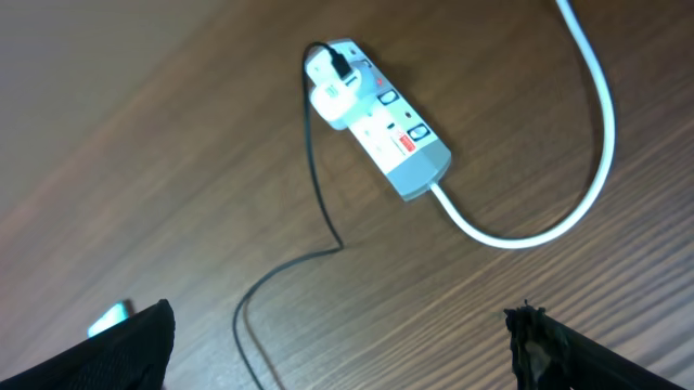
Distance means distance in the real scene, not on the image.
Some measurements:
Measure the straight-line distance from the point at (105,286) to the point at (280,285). Around 10.7 in.
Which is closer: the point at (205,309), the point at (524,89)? The point at (524,89).
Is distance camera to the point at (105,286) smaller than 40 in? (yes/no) Yes.
